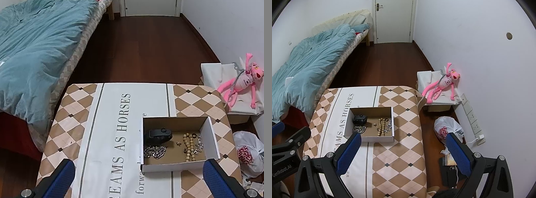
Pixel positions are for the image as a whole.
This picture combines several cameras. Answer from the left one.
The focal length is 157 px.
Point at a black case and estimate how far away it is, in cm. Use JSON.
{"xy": [160, 135], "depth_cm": 37.4}
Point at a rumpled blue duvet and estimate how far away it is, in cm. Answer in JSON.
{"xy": [17, 56], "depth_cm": 43.5}
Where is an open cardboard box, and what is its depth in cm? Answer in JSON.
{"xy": [211, 135], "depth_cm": 36.0}
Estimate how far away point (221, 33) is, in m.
1.14
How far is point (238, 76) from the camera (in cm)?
82.9
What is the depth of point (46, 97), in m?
0.47
